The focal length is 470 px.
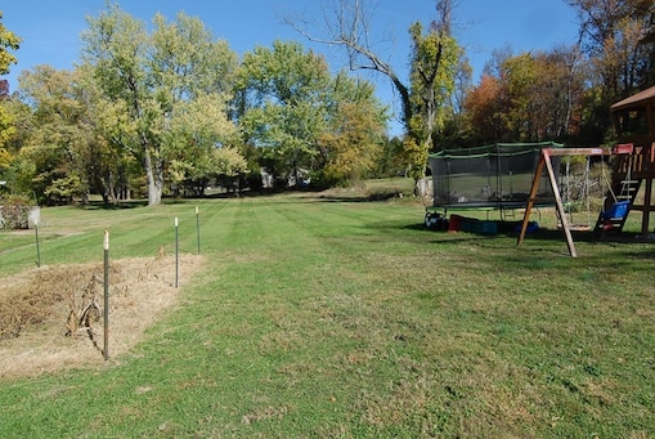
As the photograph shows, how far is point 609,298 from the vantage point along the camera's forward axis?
5730 mm

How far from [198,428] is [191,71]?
4143 centimetres

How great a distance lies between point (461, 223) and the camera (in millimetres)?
14067

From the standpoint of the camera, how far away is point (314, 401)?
353 centimetres

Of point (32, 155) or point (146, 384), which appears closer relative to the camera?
point (146, 384)

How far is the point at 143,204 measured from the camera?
43.2 metres

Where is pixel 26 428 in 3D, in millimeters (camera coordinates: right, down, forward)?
(-2149, 1488, 3305)

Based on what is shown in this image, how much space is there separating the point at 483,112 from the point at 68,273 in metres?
43.6

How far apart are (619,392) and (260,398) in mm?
2683

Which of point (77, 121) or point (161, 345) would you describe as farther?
point (77, 121)

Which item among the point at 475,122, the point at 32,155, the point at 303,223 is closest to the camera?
the point at 303,223

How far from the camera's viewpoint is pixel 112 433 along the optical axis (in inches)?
126

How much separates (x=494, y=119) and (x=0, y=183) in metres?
39.2

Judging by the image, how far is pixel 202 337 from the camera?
512cm

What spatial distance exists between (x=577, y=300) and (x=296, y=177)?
53662 mm

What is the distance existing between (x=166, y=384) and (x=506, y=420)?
272 cm

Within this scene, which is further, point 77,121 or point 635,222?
point 77,121

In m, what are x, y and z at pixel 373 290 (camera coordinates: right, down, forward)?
(0.67, 1.03, 6.80)

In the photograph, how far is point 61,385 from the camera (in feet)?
13.1

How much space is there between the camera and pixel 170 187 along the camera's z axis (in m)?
59.2

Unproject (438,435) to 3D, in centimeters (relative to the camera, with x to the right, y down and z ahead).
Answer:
(72, 141, 301)

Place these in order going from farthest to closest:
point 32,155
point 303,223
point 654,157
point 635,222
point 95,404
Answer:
point 32,155 → point 303,223 → point 635,222 → point 654,157 → point 95,404

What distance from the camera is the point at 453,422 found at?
10.3 feet
